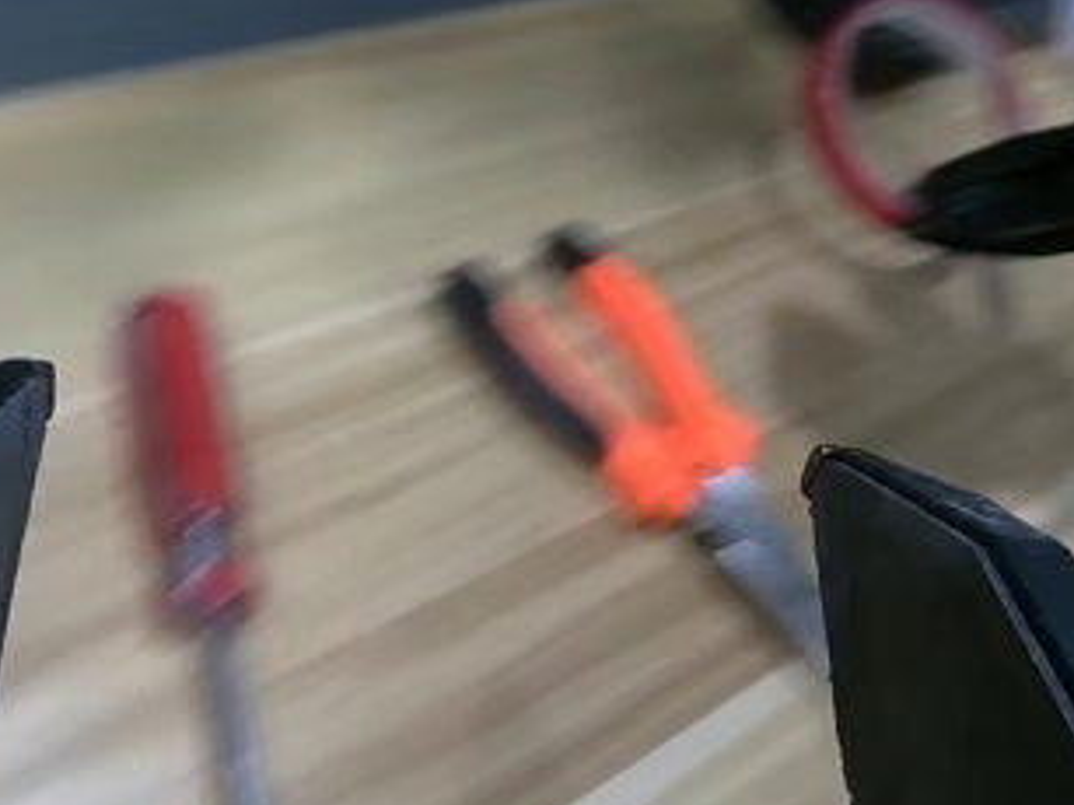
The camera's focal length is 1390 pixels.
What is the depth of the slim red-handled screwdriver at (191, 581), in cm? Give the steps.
True size ~ 1.9 cm
Edge pixels: (161, 586), (247, 574)
Size in the image = sqrt((247 - 161)**2 + (586 - 574)**2) = 87 px
Depth = focal length * true size / size in the image = 1390 * 1.9 / 87 = 30.4 cm
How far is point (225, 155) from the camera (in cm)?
39.2
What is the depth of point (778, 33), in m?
0.49
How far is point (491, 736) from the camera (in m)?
0.30
